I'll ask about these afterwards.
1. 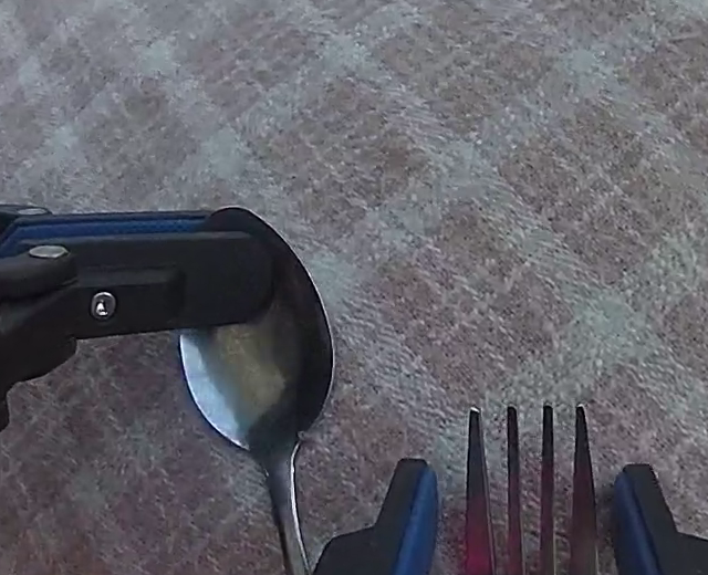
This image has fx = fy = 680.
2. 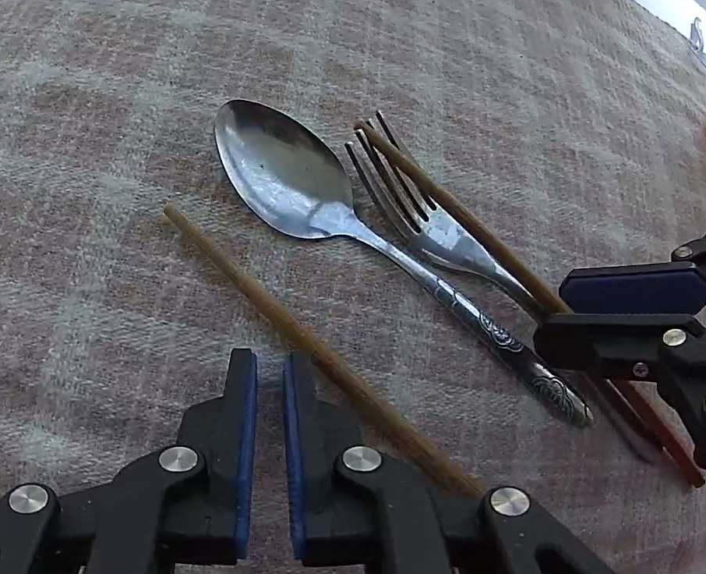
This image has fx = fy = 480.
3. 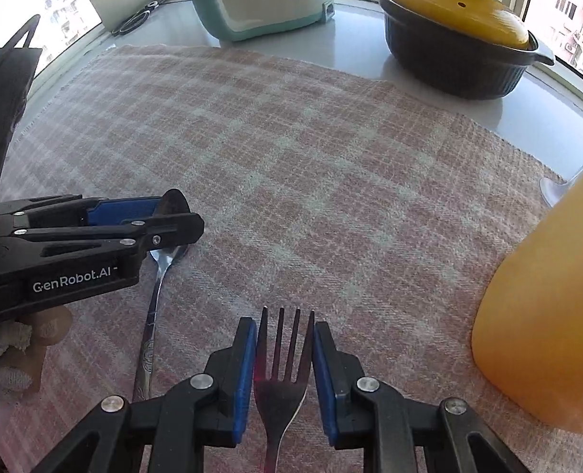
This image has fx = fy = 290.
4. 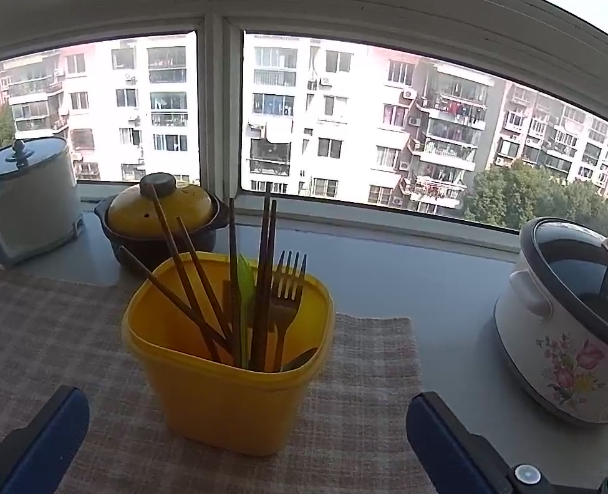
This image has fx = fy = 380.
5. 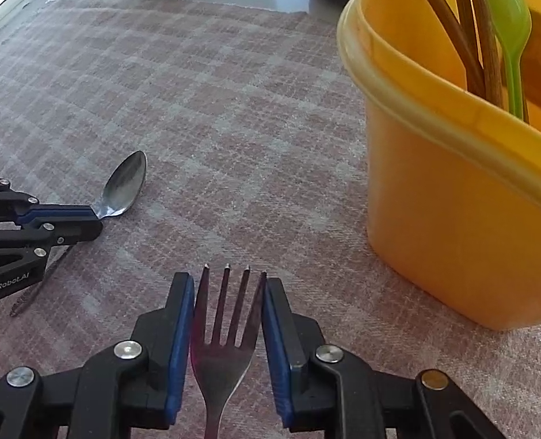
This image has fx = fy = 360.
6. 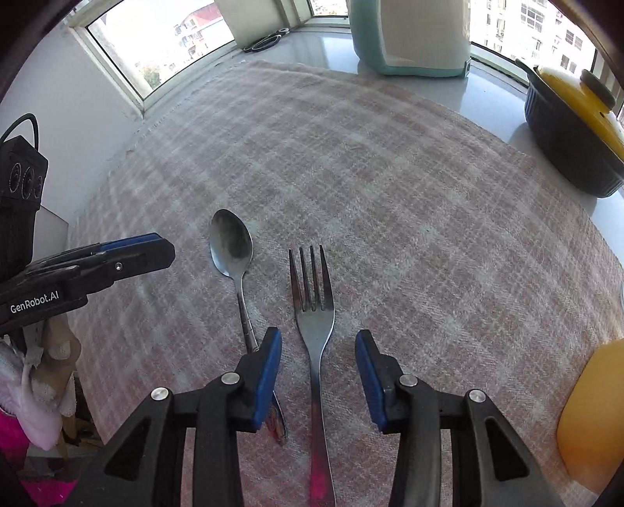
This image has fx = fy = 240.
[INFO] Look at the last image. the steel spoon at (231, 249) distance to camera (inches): 6.5
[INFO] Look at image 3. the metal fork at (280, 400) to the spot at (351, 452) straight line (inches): 2.0
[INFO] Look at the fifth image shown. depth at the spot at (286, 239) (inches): 8.1
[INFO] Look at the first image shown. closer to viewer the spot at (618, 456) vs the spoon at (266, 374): spot at (618, 456)
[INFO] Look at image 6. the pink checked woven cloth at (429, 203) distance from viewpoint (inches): 5.8
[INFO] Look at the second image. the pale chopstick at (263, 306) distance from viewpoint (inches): 5.2
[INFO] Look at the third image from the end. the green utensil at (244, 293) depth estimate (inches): 11.7
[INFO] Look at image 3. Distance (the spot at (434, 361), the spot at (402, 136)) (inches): 6.3
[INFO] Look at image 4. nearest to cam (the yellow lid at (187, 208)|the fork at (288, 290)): fork
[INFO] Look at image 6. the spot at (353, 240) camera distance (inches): 5.9
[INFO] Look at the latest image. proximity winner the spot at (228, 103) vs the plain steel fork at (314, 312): plain steel fork at (314, 312)
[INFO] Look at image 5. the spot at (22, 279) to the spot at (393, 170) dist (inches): 6.8
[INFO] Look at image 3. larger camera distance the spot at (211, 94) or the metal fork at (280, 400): spot at (211, 94)
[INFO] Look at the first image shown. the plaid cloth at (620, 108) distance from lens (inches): 5.7
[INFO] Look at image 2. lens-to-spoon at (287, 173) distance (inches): 5.3
